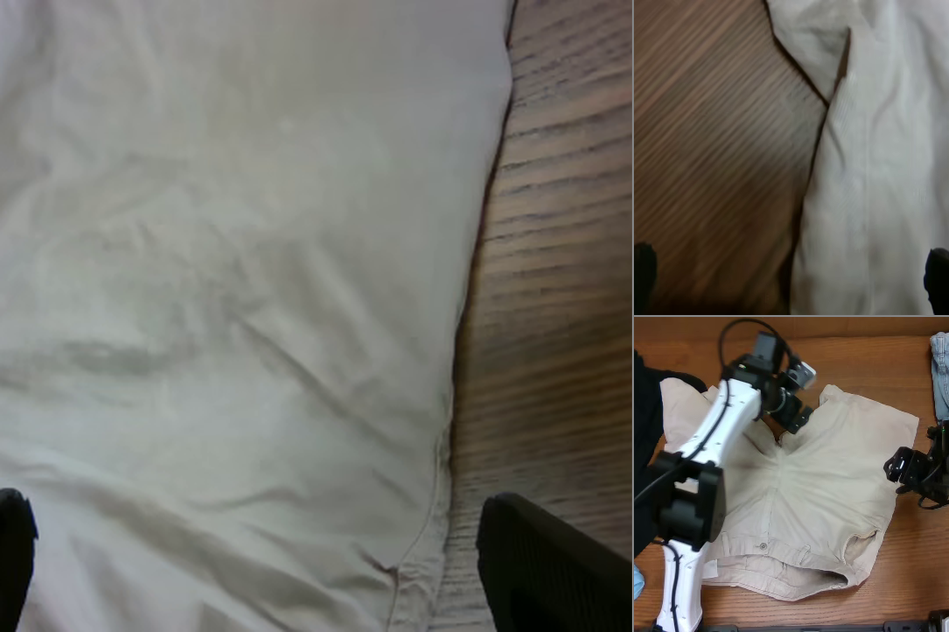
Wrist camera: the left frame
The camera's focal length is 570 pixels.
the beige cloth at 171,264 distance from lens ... 24.0 cm
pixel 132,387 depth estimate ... 25.4 cm
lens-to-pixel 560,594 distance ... 7.5 cm
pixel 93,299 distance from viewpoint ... 25.5 cm
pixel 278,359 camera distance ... 23.0 cm
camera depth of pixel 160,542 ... 25.8 cm
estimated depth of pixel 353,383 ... 22.1 cm
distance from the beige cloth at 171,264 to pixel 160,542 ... 12.9 cm
